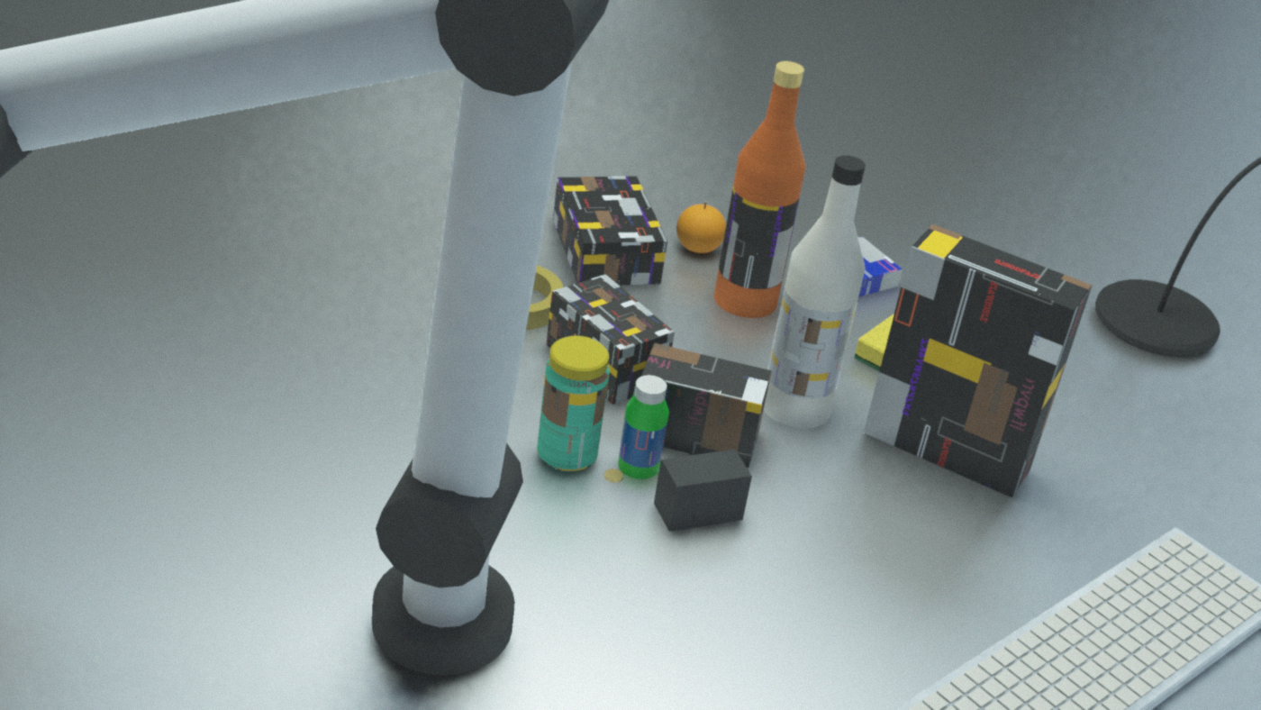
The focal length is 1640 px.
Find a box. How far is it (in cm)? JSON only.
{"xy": [611, 327], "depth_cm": 172.9}
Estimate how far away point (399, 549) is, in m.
1.338
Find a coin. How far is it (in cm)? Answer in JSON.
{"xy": [613, 475], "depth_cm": 164.2}
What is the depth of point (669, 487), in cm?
157.1
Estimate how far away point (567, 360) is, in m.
1.573
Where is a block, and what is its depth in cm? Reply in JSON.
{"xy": [702, 489], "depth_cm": 156.7}
